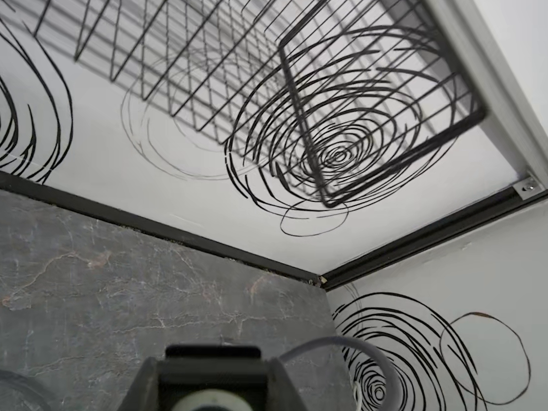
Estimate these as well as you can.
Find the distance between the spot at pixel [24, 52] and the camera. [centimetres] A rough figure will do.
Approximately 27 cm.
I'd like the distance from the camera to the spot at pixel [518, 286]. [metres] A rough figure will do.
About 0.61 m from the camera.
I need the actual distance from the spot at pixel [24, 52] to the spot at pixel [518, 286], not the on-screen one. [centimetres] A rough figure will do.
75 cm or so.
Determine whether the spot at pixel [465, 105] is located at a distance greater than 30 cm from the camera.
yes
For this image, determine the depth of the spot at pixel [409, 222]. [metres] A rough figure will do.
Somewhere near 0.67 m.
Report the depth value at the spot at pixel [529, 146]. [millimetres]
Approximately 485 mm.
